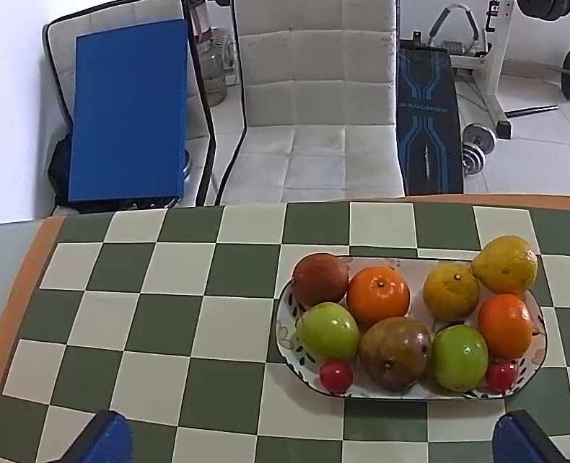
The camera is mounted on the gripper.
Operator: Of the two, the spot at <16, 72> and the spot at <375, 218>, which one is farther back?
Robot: The spot at <16, 72>
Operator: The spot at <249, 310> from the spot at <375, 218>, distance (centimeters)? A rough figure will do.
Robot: Approx. 19 cm
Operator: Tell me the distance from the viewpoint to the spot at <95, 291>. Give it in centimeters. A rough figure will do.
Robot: Approx. 50 cm
